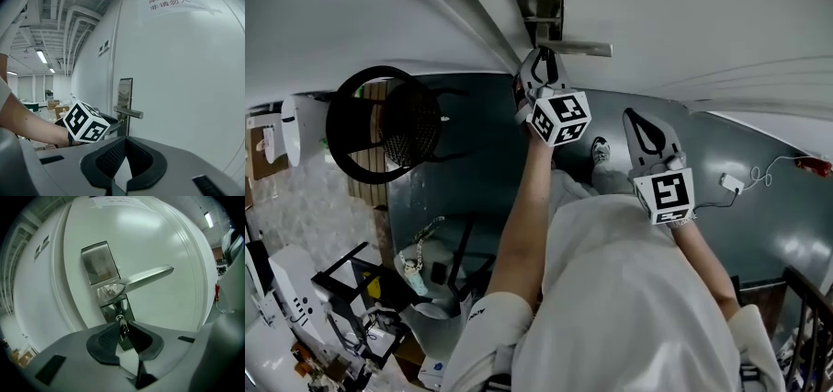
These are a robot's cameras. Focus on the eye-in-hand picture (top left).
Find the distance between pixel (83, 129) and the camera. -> approx. 11.9 cm
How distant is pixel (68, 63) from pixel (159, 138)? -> approx. 386.6 cm
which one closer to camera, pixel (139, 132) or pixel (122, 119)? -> pixel (139, 132)
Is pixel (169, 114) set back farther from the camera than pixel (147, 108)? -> no
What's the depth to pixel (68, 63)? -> approx. 257.5 cm
